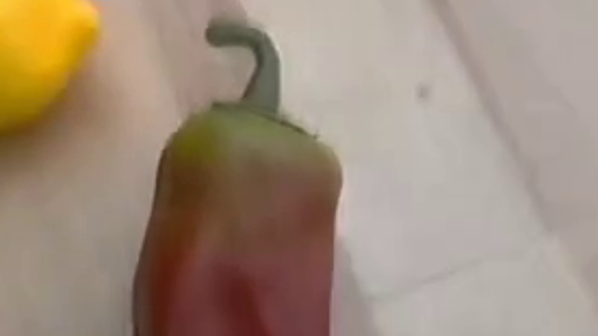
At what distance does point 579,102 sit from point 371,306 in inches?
2.78

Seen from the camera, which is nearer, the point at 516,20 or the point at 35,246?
the point at 35,246

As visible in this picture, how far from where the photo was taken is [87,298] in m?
0.162

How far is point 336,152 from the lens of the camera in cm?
17.6

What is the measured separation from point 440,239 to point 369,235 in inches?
0.66

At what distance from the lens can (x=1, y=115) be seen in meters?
0.149

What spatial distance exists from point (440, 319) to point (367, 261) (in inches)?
0.85

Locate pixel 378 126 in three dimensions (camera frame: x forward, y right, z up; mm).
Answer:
(179, 18, 10)

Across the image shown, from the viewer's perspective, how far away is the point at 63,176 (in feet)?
0.556

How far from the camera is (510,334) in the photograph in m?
0.167

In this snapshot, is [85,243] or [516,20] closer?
[85,243]

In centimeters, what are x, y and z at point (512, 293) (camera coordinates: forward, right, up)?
(17.0, 4.9, -3.0)

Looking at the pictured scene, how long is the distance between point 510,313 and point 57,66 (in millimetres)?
117

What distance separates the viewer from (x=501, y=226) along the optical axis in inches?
6.85

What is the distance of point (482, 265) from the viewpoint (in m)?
0.171

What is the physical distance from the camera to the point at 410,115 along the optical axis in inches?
7.08

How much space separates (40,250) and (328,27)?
9.1cm

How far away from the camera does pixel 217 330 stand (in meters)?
0.114

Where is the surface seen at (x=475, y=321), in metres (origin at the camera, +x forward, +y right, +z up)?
(0.168, 0.040, -0.036)

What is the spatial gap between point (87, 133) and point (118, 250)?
0.031m
